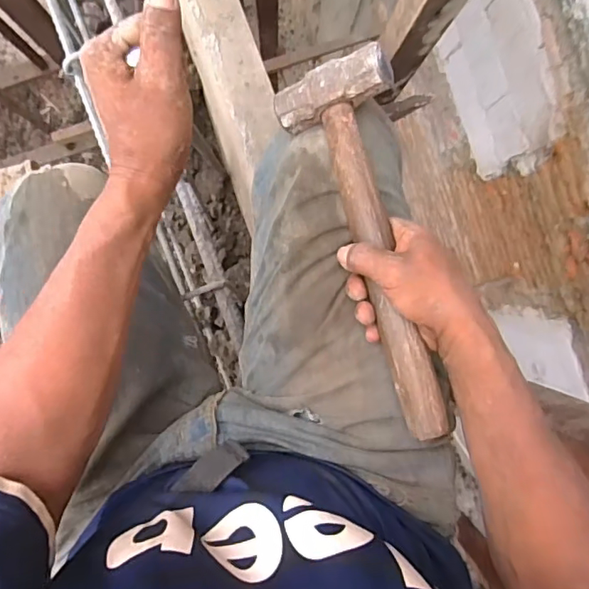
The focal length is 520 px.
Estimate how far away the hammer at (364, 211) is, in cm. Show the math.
Edge pixels: (303, 77), (452, 429)
Real size across the line of sight ≈ 30.7 cm
Apparent size = √((452 − 303)² + (429 − 77)²) = 382 px
Depth = focal length × real size ÷ apparent size = 520 × 30.7 ÷ 382 = 41.8 cm
